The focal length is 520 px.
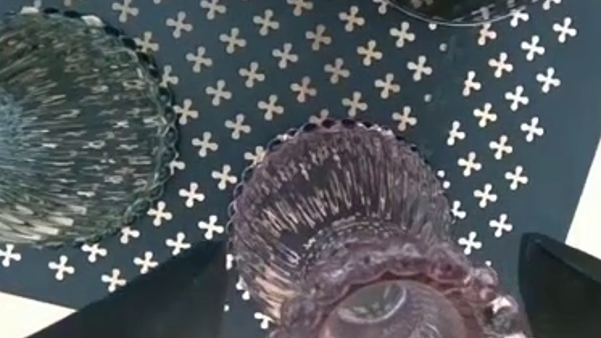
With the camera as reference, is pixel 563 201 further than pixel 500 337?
Yes

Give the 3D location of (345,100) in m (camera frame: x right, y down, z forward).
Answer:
(0.014, -0.021, 0.159)

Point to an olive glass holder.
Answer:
(42, 124)

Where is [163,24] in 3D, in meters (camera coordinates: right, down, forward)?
(-0.040, -0.042, 0.155)

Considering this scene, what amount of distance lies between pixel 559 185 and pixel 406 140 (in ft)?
0.170

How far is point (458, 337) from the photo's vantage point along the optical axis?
85 millimetres

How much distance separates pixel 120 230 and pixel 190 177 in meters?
0.027

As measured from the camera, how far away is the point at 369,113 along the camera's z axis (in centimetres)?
15.9

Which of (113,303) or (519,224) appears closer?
(113,303)

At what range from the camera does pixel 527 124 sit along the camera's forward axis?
0.160 m

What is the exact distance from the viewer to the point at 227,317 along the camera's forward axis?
0.166 m

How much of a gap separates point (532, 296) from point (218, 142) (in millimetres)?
98

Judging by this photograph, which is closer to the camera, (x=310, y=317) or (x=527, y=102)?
(x=310, y=317)

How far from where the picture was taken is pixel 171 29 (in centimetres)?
15.5

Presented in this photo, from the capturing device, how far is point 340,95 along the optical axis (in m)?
0.158

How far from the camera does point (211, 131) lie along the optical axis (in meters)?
0.159

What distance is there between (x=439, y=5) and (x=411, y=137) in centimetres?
4.1

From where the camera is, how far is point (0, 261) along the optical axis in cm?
16.2
